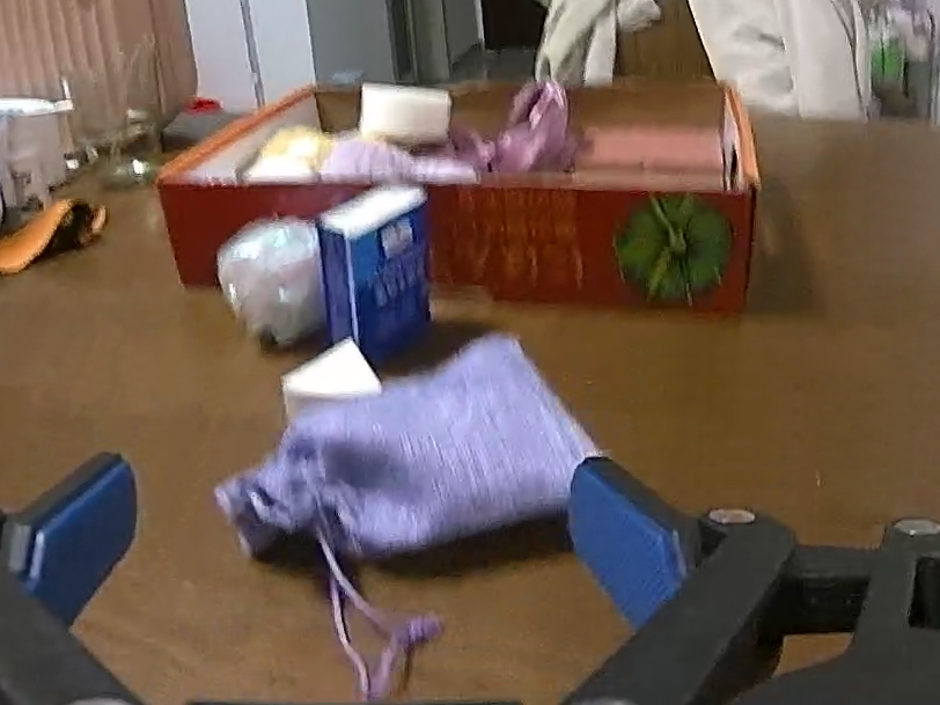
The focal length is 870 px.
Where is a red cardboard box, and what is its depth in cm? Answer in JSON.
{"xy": [470, 243], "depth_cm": 43.5}
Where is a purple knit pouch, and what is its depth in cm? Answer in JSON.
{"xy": [424, 463], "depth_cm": 27.6}
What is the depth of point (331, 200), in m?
0.450
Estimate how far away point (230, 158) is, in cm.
55.9
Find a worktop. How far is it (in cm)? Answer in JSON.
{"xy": [875, 417], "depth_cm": 31.1}
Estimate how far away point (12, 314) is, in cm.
51.4
